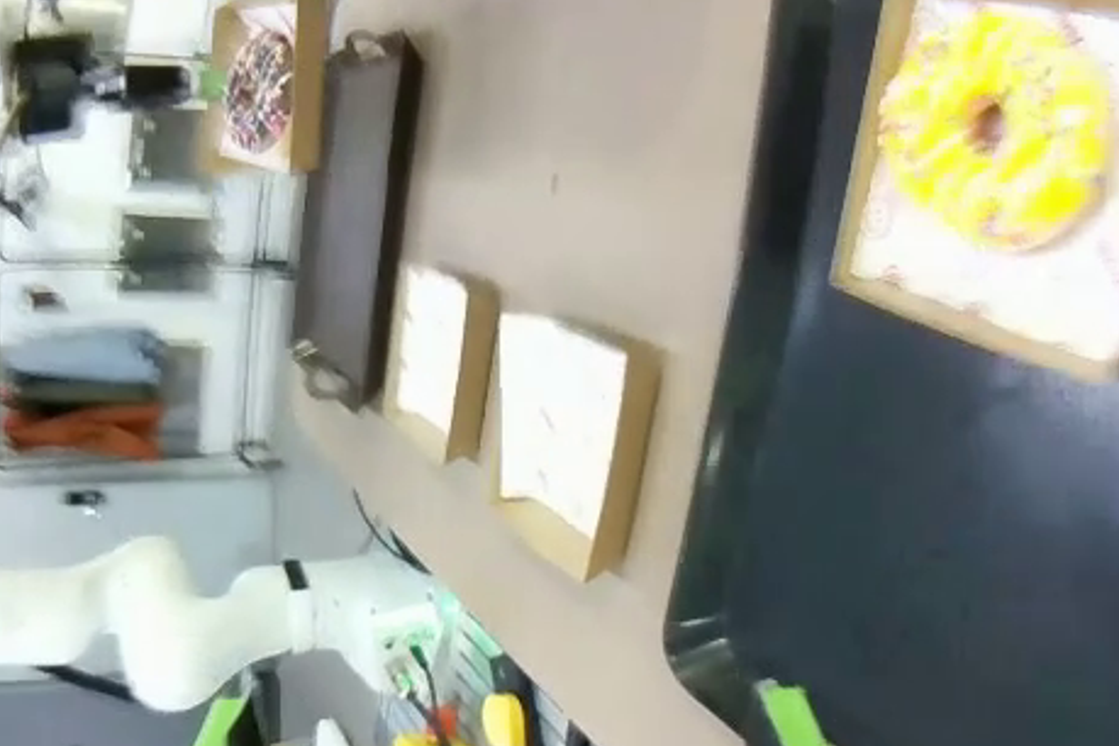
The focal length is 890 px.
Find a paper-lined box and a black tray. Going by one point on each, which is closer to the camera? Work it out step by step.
Paper-lined box: at (444, 313), depth ≈ 69.8 cm
Black tray: at (998, 557), depth ≈ 30.8 cm
Compare the depths: 30.8 < 69.8
Answer: black tray
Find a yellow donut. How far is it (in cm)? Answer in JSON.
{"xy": [991, 103], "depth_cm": 26.2}
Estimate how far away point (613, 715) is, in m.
0.547
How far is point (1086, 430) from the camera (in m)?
0.272
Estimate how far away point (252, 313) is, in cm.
408.9
